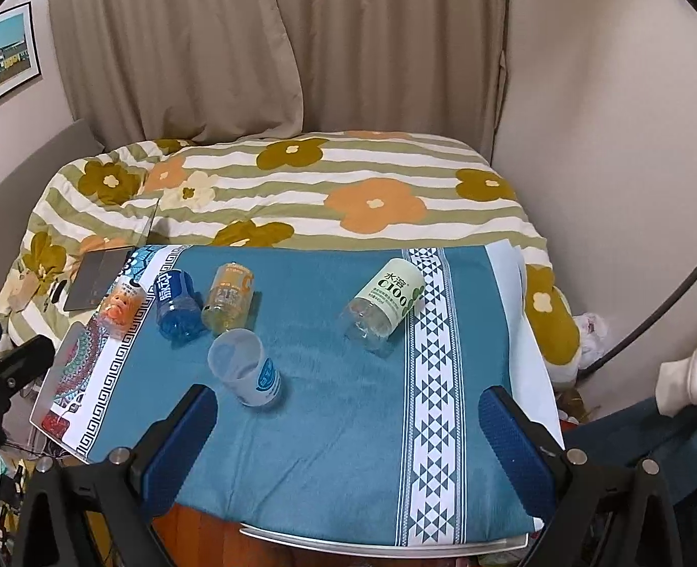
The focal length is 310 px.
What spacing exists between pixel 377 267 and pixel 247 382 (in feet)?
0.868

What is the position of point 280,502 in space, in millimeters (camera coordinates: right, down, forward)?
(-68, 218, 251)

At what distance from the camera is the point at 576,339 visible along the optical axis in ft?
1.696

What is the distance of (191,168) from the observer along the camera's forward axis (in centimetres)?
111.8

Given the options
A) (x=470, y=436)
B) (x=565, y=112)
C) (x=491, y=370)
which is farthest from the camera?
(x=565, y=112)

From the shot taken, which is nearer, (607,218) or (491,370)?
(491,370)

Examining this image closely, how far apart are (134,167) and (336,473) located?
1.535 metres

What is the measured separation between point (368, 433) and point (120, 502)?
0.293m

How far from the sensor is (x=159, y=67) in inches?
40.41

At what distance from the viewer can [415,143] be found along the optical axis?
1.157 m

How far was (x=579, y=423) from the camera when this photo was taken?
619mm

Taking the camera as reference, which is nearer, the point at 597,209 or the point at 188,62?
the point at 597,209

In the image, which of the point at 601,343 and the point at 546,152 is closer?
the point at 601,343

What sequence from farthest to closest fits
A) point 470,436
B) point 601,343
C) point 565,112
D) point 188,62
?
point 188,62, point 565,112, point 601,343, point 470,436

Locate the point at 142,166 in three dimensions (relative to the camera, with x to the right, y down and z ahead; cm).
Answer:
(-98.2, -57.8, 118.5)

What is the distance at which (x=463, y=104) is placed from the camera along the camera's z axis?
1.248 meters

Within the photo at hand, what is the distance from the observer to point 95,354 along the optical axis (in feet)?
1.196

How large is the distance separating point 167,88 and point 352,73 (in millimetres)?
913

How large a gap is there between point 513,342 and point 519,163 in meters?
1.066

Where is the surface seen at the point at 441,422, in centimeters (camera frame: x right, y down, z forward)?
(10.3, 15.1, 30.7)

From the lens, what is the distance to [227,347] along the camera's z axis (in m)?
0.306

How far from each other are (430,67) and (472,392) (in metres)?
1.390

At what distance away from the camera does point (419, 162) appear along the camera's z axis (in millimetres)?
1063
